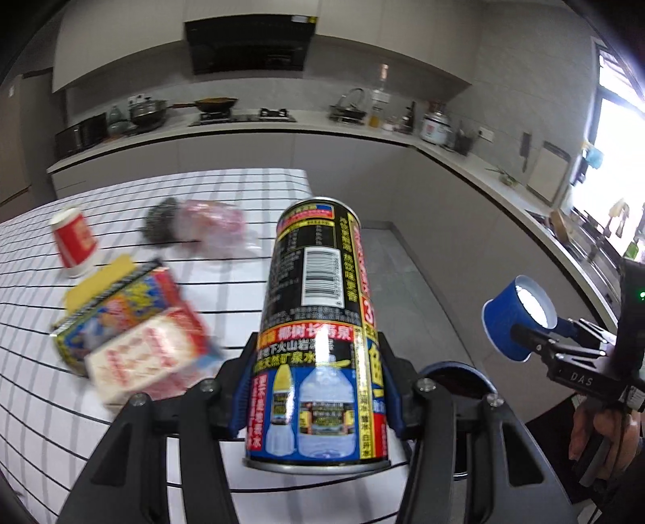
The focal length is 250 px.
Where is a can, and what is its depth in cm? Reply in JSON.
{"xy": [317, 399], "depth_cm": 6.7}
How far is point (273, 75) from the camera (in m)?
1.45
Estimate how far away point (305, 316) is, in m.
0.08
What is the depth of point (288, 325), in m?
0.08
